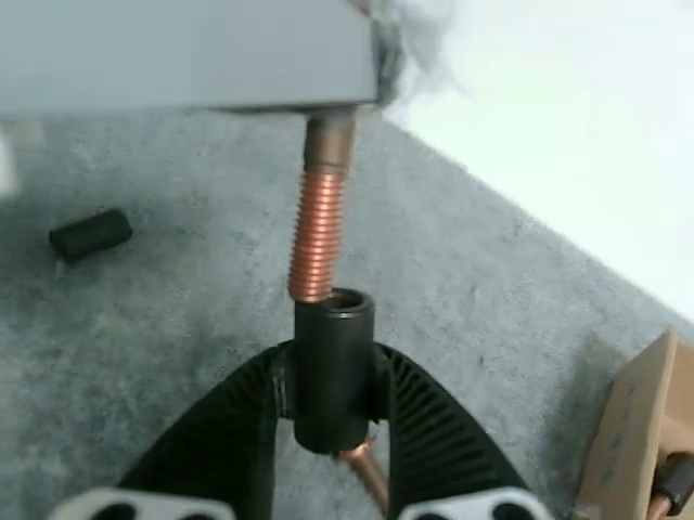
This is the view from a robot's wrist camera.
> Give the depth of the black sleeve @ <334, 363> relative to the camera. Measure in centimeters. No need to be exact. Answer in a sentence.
Along the camera's viewing axis, the black sleeve @ <334, 363> is 11 cm out.
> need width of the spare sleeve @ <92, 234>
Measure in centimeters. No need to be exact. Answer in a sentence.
Edge to edge, the spare sleeve @ <92, 234> spans 2 cm.
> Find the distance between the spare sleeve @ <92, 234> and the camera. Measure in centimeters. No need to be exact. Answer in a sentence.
The depth of the spare sleeve @ <92, 234> is 24 cm.
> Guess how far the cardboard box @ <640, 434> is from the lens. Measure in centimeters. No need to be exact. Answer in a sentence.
Along the camera's viewing axis, the cardboard box @ <640, 434> is 23 cm out.
